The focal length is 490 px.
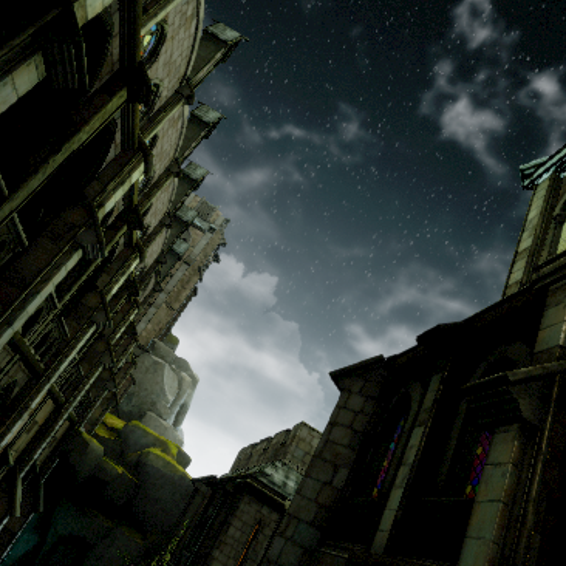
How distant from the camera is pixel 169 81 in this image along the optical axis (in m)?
20.4

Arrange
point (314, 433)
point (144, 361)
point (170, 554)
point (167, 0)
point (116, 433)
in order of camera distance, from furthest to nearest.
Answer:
point (144, 361) > point (116, 433) > point (170, 554) > point (314, 433) > point (167, 0)

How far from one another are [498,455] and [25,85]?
722 centimetres

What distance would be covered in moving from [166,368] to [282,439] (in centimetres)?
2047

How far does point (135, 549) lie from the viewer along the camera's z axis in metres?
28.6

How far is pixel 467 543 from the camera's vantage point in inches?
177

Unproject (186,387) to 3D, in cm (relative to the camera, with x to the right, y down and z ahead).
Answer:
(-942, 989, 4751)

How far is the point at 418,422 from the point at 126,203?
11536 millimetres

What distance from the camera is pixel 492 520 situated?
4.36m

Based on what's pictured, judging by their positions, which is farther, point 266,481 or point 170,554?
point 170,554

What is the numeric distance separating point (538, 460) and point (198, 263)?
46.3 m

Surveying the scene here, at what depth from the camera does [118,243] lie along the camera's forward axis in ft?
55.9

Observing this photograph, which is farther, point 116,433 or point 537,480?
point 116,433

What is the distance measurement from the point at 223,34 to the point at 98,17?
16.7m

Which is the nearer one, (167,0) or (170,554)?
(167,0)

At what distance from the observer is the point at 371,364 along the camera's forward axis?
32.4ft

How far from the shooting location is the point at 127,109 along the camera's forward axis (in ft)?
37.7

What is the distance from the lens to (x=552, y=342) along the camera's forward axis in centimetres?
532

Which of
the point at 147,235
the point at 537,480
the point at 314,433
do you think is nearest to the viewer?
the point at 537,480

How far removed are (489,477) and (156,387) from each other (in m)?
39.7

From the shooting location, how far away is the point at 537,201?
35.4ft

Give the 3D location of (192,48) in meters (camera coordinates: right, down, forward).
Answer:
(-3.95, -10.11, 20.62)

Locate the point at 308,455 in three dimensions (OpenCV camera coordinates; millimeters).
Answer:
(1061, 7751, 22949)
